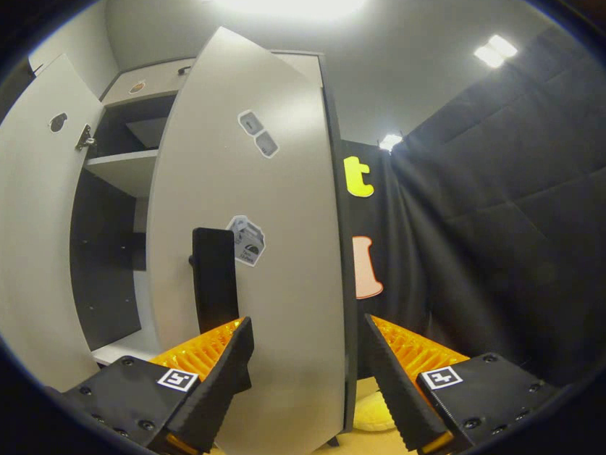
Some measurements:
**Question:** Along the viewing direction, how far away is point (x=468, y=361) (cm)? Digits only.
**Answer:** 6.7

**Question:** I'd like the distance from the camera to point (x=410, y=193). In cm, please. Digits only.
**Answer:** 118.6

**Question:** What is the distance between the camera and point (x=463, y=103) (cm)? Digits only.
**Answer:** 77.9

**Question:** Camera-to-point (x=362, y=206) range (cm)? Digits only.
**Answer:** 114.2

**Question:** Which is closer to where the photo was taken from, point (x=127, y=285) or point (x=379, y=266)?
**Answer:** point (x=127, y=285)

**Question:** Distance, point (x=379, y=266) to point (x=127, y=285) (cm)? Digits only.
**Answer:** 103.9

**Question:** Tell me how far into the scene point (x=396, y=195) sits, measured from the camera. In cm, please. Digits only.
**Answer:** 122.4

